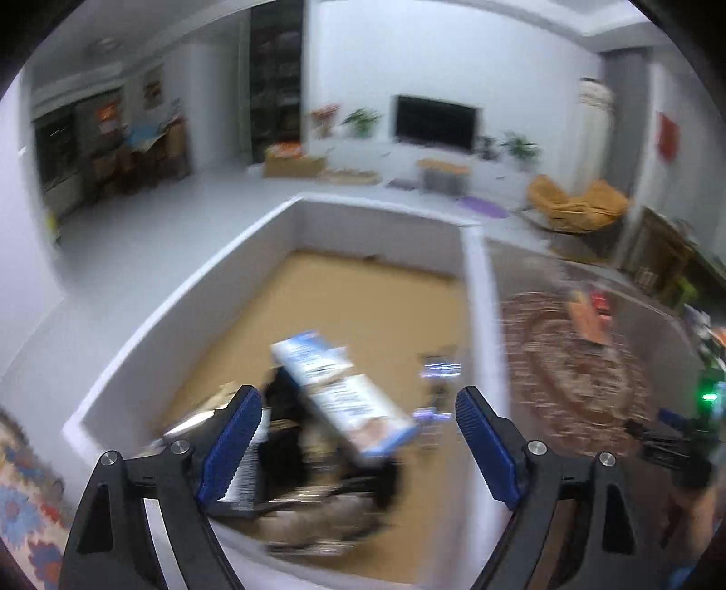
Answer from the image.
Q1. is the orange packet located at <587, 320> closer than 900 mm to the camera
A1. yes

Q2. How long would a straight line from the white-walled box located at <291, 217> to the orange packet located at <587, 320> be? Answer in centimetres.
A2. approx. 56.3 cm

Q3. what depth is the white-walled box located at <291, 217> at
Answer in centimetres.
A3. approx. 45.0 cm

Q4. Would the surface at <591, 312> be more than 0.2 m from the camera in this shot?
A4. yes

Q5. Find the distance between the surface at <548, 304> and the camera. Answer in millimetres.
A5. approx. 427 mm

